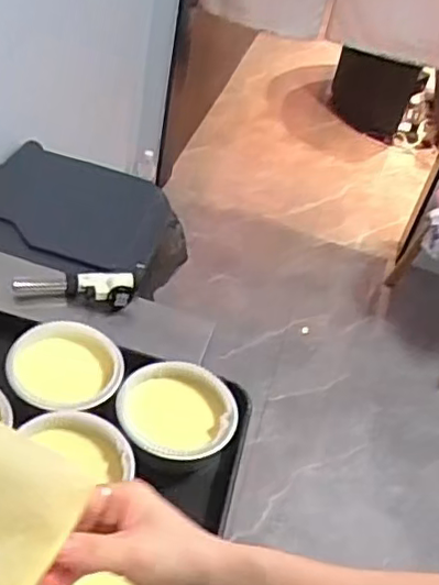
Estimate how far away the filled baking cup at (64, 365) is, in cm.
81.2
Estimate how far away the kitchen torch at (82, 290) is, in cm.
96.3
